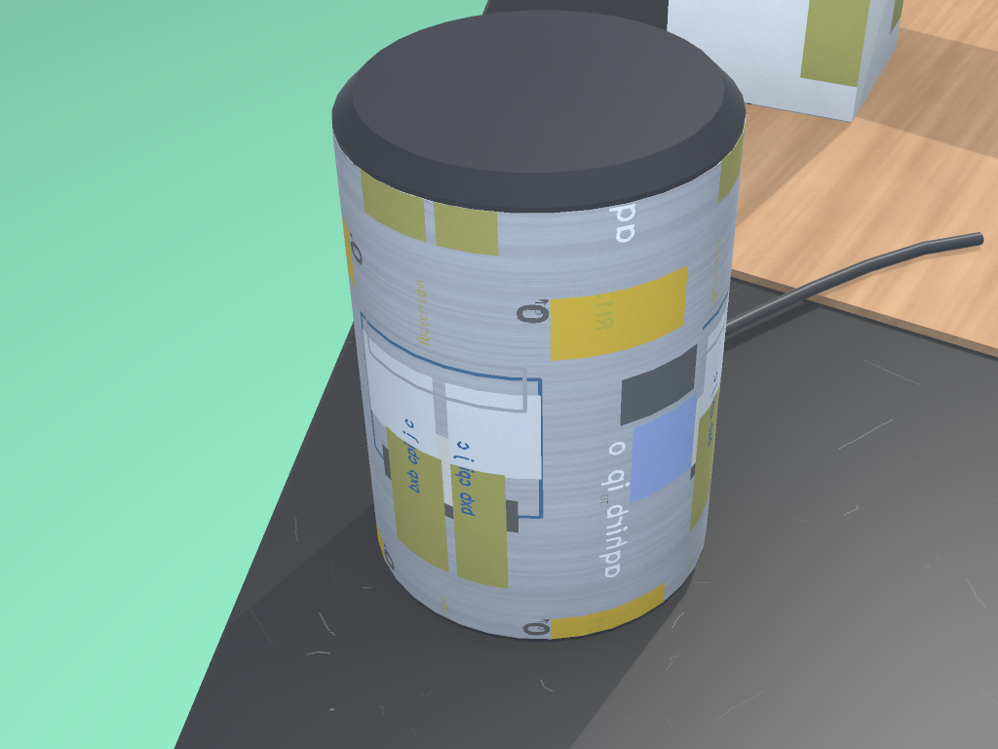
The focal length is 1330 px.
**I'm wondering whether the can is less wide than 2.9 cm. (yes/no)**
No

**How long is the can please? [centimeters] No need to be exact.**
13 cm

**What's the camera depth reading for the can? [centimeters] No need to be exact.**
22 cm

